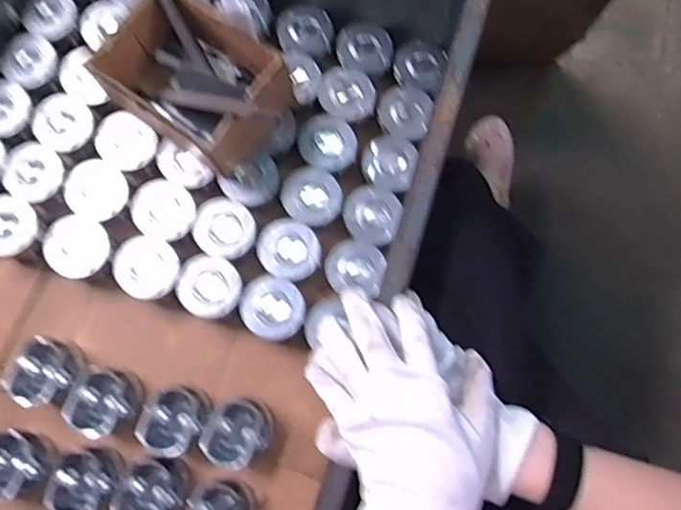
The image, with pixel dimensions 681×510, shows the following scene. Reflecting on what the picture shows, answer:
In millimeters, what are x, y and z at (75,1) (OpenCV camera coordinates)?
(-384, -369, 847)

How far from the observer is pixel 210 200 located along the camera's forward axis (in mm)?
754

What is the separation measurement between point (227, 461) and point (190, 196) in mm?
334

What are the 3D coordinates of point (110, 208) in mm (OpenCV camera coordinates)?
(-296, -60, 749)

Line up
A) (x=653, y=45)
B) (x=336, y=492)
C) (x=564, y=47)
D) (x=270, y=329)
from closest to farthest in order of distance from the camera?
(x=336, y=492) < (x=270, y=329) < (x=564, y=47) < (x=653, y=45)

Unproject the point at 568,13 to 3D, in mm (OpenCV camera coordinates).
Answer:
(377, -400, 907)

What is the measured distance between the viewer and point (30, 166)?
0.762m

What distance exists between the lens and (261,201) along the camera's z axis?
74.1 centimetres

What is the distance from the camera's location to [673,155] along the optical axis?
1157 mm

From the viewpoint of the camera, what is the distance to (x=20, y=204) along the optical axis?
0.766 meters

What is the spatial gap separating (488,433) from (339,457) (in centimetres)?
10.7

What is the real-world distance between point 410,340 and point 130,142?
52.4cm

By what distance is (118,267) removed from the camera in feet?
2.362

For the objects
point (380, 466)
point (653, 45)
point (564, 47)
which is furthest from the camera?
point (653, 45)

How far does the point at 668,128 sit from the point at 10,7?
1222 mm

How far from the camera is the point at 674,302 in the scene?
104.5cm

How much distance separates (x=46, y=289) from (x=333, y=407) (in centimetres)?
50.9

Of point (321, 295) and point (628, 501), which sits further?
point (321, 295)

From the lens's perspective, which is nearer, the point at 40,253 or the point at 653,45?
the point at 40,253

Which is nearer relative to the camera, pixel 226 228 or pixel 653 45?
pixel 226 228

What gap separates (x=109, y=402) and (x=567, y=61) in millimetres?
1072

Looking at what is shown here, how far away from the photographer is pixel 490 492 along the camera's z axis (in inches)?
15.29

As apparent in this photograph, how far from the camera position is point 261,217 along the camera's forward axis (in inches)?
30.93
